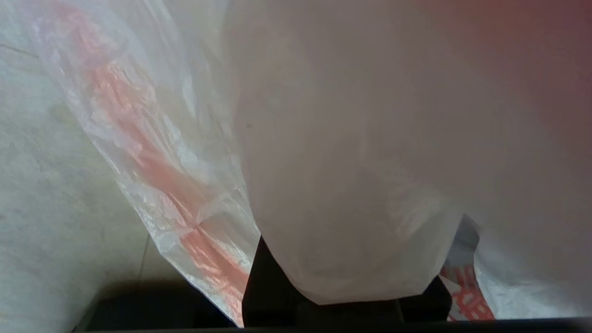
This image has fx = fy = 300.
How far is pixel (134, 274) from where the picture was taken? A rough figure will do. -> 543mm
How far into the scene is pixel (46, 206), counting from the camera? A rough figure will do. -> 440mm
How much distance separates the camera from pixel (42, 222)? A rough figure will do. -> 457mm
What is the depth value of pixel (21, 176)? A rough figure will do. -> 406mm
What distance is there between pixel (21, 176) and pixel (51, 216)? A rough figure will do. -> 76mm
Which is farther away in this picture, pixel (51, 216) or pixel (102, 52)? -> pixel (51, 216)
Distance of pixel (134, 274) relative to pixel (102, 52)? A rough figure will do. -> 470mm
